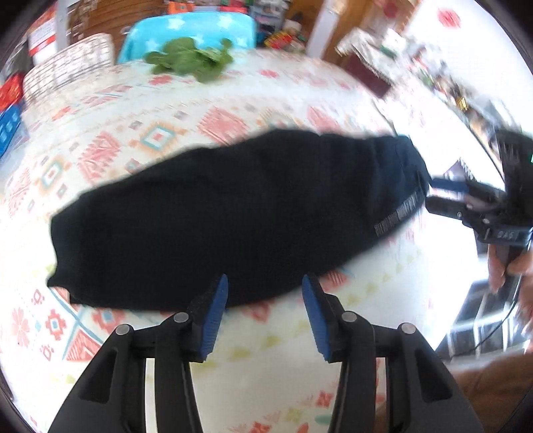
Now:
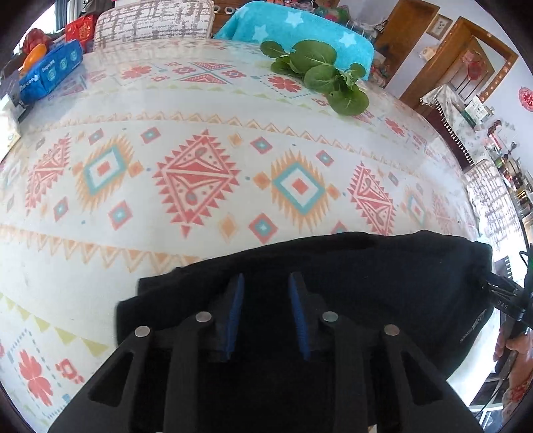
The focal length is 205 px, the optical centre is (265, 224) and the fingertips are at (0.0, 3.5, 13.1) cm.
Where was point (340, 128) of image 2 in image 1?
[200, 92]
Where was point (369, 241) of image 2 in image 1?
[205, 151]
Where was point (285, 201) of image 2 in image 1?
[147, 148]
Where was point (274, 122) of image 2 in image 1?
[146, 108]
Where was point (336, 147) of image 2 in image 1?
[191, 104]
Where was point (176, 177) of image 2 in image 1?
[88, 161]
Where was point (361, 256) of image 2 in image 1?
[188, 161]
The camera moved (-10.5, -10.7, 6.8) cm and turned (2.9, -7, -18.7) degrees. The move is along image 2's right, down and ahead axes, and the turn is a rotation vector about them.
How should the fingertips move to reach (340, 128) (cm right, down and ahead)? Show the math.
Same point in image 1: (200, 92)
Lens distortion: too large to triangulate
Estimated depth: about 25.2 cm
Right of the camera: about 10.6 cm
Down from the camera: about -13.4 cm
From the fingertips = (right, down, depth) - fingertips = (10.6, -13.4, 25.2) - (0.0, 3.5, 13.1) = (10.6, -16.9, 12.1) cm
If I closed now, would that point be between the fingertips? no
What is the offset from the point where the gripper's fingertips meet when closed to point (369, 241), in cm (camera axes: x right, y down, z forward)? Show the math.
Same point in image 1: (205, 151)
Lens distortion: too large to triangulate
Estimated depth: about 16.1 cm
Right of the camera: about 9.0 cm
Down from the camera: about 1.5 cm
From the fingertips = (right, down, depth) - fingertips = (9.0, 1.5, 16.1) - (0.0, 3.5, 13.1) = (9.0, -2.0, 3.0) cm
If I closed now, would that point be between the fingertips? no
